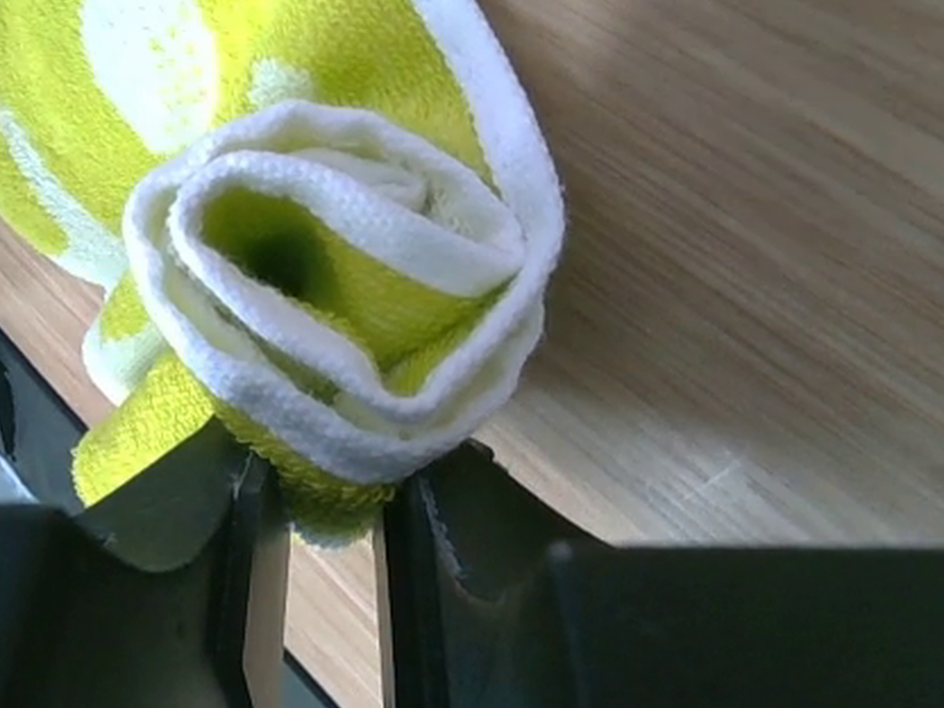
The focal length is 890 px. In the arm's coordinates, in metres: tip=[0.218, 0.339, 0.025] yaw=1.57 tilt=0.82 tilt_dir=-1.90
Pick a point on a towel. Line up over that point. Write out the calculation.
Towel: pixel (194, 41)
Where the gripper would land: (389, 337)
Offset right in the picture ~ -0.033 m
Offset up in the picture ~ 0.048 m
Picture right, in the arm's axes = (cos(yaw), sin(yaw)) = (cos(1.57), sin(1.57)) = (0.001, 1.000)
Picture up, in the arm's axes = (-sin(yaw), cos(yaw)) = (-1.000, 0.001)
Move = offset right * picture right + offset up * picture up = -0.033 * (0.001, 1.000) + 0.048 * (-1.000, 0.001) = (-0.048, -0.033) m
Goal = tip + move = (0.218, 0.339) + (-0.048, -0.033) = (0.170, 0.306) m
Length of the move = sqrt((-0.048)**2 + (-0.033)**2) = 0.058 m
Lined up already (within 0.02 m)? 0.058 >= 0.02, so no
